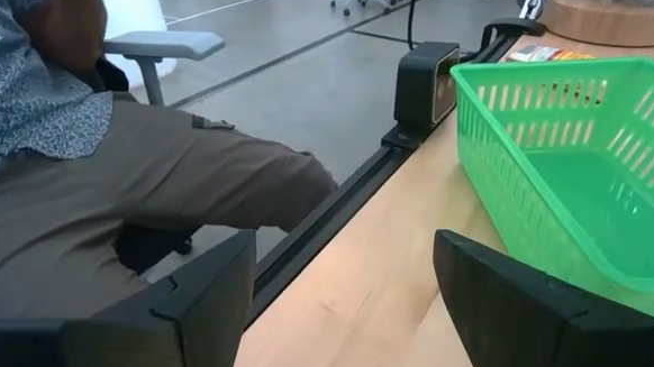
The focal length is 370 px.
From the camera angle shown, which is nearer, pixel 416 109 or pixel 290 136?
pixel 416 109

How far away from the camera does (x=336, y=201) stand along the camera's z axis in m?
0.212

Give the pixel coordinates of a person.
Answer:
(94, 167)

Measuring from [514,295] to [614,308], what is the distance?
0.051ft

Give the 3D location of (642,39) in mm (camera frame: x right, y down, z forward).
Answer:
(313, -143, 369)

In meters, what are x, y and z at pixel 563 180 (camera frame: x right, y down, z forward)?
(0.138, -0.002, 0.216)

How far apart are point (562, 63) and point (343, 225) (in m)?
0.162

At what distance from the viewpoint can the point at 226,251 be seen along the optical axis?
0.087 meters

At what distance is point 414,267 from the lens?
0.566 ft

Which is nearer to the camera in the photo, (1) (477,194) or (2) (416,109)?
(1) (477,194)

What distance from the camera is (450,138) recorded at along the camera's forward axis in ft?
0.836

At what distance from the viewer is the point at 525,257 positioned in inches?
6.21

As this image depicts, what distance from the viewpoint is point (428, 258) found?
0.578 ft

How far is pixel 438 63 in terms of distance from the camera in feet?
0.746

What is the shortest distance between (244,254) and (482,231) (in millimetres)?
140

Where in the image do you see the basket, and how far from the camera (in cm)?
(566, 167), 22.6 cm

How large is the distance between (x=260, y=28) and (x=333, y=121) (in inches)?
65.18

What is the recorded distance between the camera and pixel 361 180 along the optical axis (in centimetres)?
22.8

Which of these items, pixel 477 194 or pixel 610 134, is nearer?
pixel 477 194
